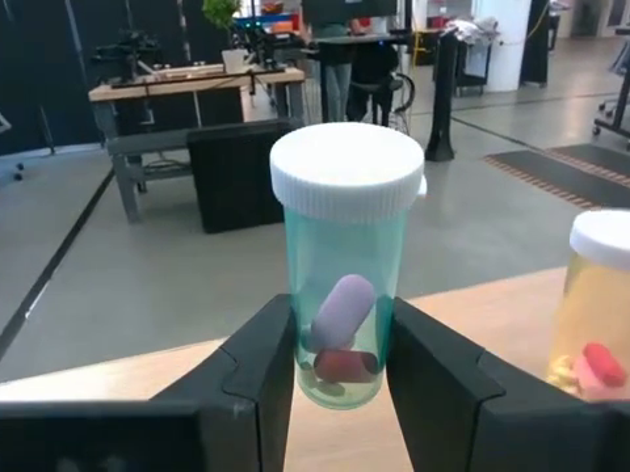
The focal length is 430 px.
(1) What depth would a depth sensor at the camera report for point (483, 96)? Tell me briefly.
Solution: Point (483, 96) appears at a camera distance of 5.23 m.
(2) Compute the depth of point (243, 302) in camera coordinates. Tell me briefly.
Solution: By my estimate, point (243, 302) is 1.86 m from the camera.
(3) From the viewpoint of this shot, is point (399, 404) under 0.22 m away?
Solution: Yep.
(4) Given point (49, 78) and point (162, 95), return the one closer to the camera. Use a full sentence.
Solution: Out of point (49, 78) and point (162, 95), closest to the camera is point (162, 95).
(5) What is the distance between the camera and point (492, 25)? Tell me briefly.
Solution: The depth of point (492, 25) is 4.65 m.
(6) Does point (530, 160) lie beyond 2 m of the camera?
Solution: Yep.
(7) I'm wondering how far point (530, 160) is from point (49, 78). Tell me briefly.
Solution: Straight-line distance, point (49, 78) to point (530, 160): 4.18 m.
